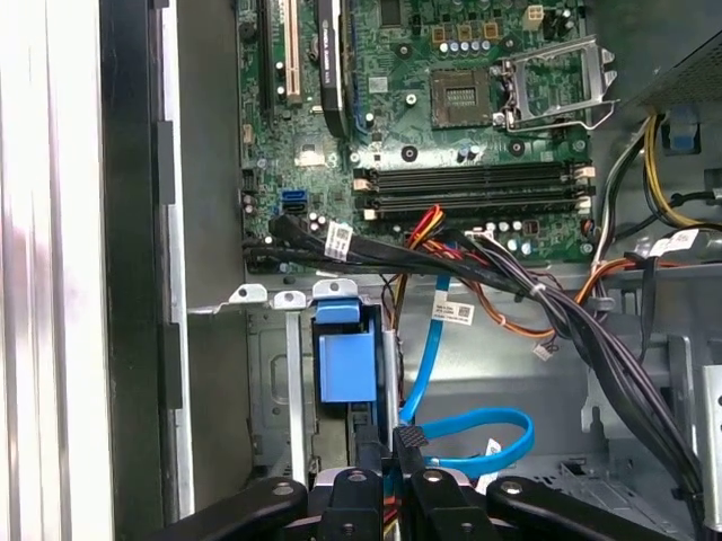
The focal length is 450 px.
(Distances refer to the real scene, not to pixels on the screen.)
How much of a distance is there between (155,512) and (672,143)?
383 millimetres

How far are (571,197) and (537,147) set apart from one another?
4.5 centimetres

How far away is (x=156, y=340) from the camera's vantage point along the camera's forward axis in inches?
6.31

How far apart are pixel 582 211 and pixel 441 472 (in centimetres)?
25.4

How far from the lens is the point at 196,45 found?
0.216m

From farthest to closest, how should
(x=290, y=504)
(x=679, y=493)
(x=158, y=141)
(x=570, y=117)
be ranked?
(x=570, y=117)
(x=679, y=493)
(x=158, y=141)
(x=290, y=504)

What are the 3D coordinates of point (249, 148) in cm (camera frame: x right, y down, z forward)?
(-7.8, -9.2, 32.1)

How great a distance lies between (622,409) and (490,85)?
227mm

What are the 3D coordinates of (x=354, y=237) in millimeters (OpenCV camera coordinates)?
(-2, -21, 242)

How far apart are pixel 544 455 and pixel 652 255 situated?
0.546ft

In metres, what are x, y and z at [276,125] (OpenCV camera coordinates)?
(-0.059, -0.108, 0.322)

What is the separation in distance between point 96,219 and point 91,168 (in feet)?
0.131

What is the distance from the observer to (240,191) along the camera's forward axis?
30.7cm

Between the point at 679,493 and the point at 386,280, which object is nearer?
the point at 679,493

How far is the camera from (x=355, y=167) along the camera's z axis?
31.8 centimetres

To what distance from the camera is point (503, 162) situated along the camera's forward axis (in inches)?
12.32

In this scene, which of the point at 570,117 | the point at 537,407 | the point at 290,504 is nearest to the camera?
the point at 290,504

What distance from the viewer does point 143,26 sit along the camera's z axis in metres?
0.164

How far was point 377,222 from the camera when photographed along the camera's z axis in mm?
313

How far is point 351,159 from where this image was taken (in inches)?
12.48

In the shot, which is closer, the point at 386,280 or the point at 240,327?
the point at 386,280

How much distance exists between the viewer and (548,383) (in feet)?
1.058

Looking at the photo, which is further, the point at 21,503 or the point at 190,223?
the point at 21,503
